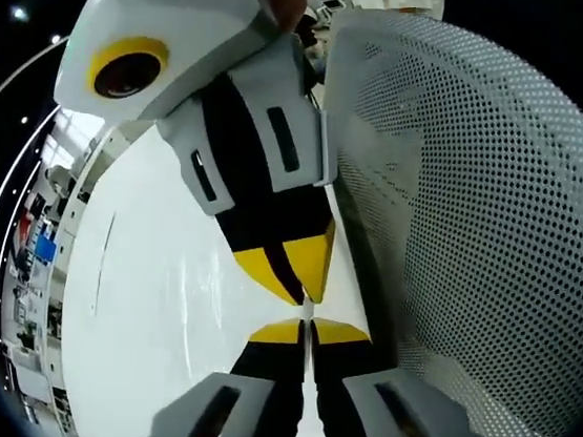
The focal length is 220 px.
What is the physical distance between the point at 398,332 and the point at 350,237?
9.6cm

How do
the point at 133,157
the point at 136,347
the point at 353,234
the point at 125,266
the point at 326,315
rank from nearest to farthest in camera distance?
the point at 326,315 < the point at 353,234 < the point at 136,347 < the point at 125,266 < the point at 133,157

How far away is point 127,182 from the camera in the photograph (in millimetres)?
548

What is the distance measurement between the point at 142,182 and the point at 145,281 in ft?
1.011

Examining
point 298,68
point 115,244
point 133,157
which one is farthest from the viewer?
point 133,157

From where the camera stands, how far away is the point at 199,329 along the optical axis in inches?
8.43

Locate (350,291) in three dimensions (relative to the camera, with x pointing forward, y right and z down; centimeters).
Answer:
(17.4, 4.8, 6.1)

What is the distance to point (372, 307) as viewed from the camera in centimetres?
16.2

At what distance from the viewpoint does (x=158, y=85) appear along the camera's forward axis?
6.4 cm

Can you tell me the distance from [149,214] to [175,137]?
35.2 centimetres

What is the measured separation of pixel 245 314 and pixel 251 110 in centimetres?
18.4

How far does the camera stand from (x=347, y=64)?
0.545 ft

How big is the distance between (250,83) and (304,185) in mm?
51

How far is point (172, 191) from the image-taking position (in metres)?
0.370

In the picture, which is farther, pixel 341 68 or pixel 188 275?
pixel 188 275

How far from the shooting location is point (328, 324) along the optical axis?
100 mm

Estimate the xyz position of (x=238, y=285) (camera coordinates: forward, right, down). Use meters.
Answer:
(0.221, -0.055, 0.069)

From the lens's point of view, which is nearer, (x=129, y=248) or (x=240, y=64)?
(x=240, y=64)

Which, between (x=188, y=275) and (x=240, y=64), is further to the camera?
(x=188, y=275)

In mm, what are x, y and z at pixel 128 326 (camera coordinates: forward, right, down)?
(266, -277, 180)

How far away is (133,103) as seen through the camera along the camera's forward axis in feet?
0.221

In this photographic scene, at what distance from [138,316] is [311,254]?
1.074 ft

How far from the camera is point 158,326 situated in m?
0.240
